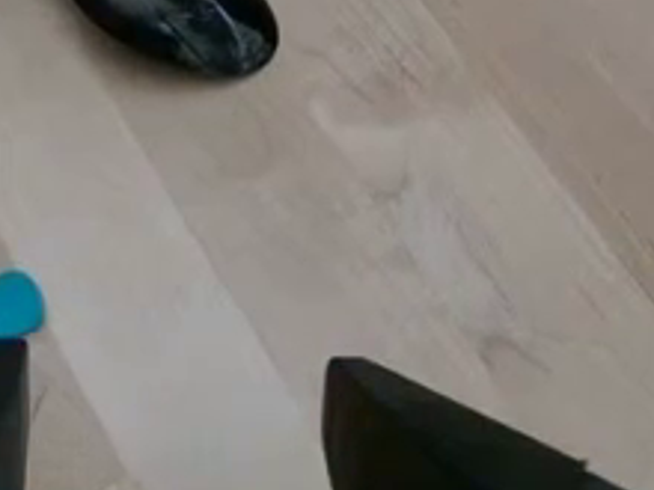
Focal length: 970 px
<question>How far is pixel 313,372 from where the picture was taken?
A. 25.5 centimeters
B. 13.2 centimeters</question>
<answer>A.</answer>
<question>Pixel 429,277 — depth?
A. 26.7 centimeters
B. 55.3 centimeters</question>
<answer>A.</answer>
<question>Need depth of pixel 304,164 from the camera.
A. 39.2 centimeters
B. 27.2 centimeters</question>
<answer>B.</answer>
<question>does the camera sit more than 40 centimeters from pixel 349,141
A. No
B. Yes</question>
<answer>A.</answer>
